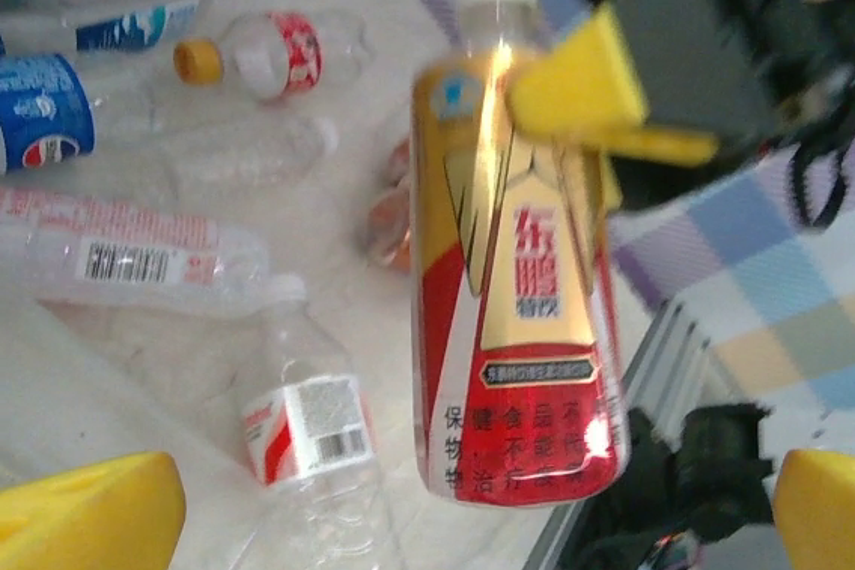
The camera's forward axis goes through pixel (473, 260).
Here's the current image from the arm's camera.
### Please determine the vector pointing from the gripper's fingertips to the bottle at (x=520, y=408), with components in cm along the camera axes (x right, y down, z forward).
(1.3, 0.8, 8.1)

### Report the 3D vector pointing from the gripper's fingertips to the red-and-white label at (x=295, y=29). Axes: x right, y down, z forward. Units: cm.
(-13.0, -20.4, 33.7)

